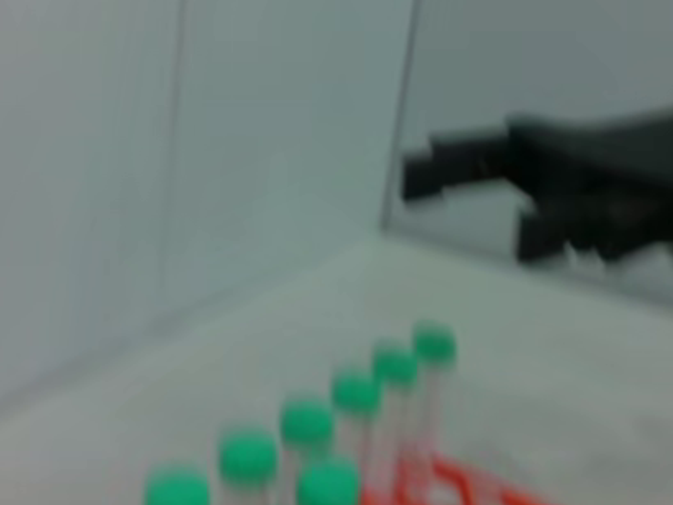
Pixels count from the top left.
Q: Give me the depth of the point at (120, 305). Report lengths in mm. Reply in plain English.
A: The camera sees the point at (120, 305) at a depth of 667 millimetres.
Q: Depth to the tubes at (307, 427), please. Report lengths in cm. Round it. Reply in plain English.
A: Along the camera's viewing axis, the tubes at (307, 427) is 37 centimetres out.
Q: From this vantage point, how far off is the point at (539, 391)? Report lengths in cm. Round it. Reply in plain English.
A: The distance between the lens and the point at (539, 391) is 72 centimetres.
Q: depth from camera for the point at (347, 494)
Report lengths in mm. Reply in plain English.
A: The z-distance from the camera to the point at (347, 494) is 331 millimetres.
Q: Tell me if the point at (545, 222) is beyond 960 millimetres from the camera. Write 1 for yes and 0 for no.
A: 0
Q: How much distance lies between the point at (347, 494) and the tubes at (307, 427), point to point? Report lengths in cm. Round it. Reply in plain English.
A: In the real scene, the point at (347, 494) and the tubes at (307, 427) are separated by 4 centimetres, point to point.
